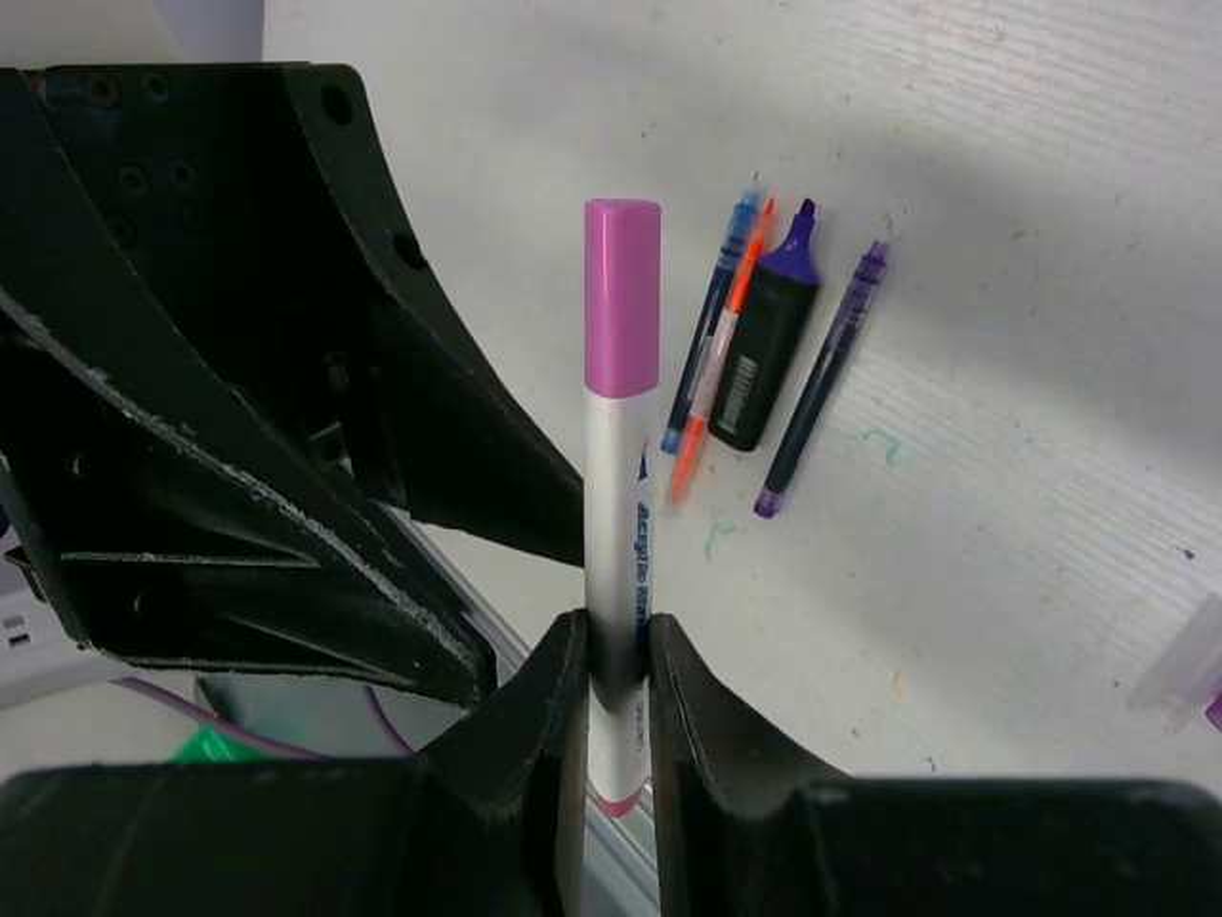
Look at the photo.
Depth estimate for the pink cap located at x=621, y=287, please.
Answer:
The pink cap located at x=621, y=287 has a depth from the camera of 11.7 cm.
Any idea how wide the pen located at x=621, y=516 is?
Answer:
For the pen located at x=621, y=516, the width is 1.1 cm.
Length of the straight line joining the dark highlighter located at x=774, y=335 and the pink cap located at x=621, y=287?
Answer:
The direct distance between the dark highlighter located at x=774, y=335 and the pink cap located at x=621, y=287 works out to 17.7 cm.
